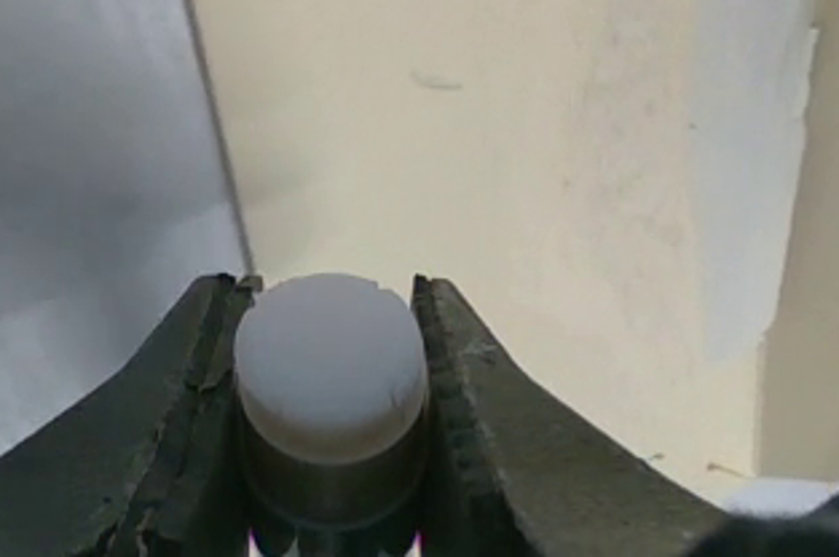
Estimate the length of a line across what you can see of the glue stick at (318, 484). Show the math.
Physical span ≈ 1.6 cm
Opposite edges: (252, 491), (420, 474)
Span in the image = √((420 − 252)² + (491 − 474)²) = 169 px
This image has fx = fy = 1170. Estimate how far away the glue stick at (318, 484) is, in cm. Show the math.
Depth = focal length × physical span / span in the image = 1170 × 1.6 / 169 = 11.1 cm
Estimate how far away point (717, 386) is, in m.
0.25
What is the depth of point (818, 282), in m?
0.25
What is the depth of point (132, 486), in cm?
8.1
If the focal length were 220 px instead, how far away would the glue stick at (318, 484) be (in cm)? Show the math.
Depth = focal length × physical span / span in the image = 220 × 1.6 / 169 = 2.1 cm
